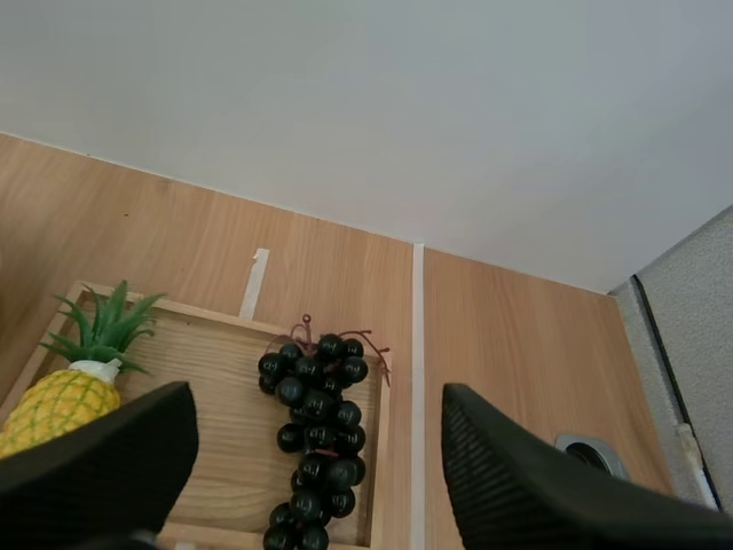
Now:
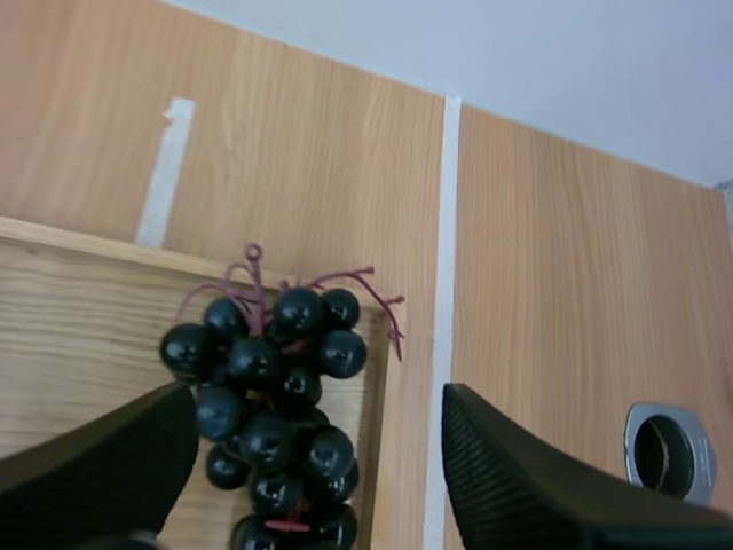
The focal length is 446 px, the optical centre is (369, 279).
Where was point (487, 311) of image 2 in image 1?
[447, 368]
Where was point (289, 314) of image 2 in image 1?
[326, 346]
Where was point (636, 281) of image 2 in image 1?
[553, 353]
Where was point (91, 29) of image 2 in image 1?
[217, 216]
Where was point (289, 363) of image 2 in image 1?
[326, 375]
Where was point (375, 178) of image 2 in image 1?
[371, 289]
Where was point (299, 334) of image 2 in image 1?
[331, 358]
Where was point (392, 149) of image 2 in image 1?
[381, 273]
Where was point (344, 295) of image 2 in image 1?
[355, 341]
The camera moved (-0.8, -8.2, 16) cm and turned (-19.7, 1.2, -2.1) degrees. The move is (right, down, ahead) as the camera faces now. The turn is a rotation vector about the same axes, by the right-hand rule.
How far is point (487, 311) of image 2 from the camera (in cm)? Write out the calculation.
Match in image 1: (447, 368)
Lens distortion: small
With the camera's turn undone = (447, 368) rotated by (19.7, -1.2, 2.1) degrees = (436, 216)
Parallax in y = 216 - 311 = -95 px
Pixels from centre = 216 - 279 = -63 px
Depth = (focal length · move down - pixels from centre · move ahead) / parallax = (446 · (-8.2) - (-63) · 16) / (-95) = (-3657.2 - (-1008)) / (-95) = -2649.2 / (-95) = 27.9 cm
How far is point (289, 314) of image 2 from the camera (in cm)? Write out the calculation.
Match in image 1: (326, 346)
Lens distortion: small
With the camera's turn undone = (326, 346) rotated by (19.7, -1.2, 2.1) degrees = (316, 189)
Parallax in y = 189 - 314 = -125 px
Pixels from centre = 189 - 279 = -90 px
Depth = (focal length · move down - pixels from centre · move ahead) / parallax = (446 · (-8.2) - (-90) · 16) / (-125) = (-3657.2 - (-1440)) / (-125) = -2217.2 / (-125) = 17.7 cm
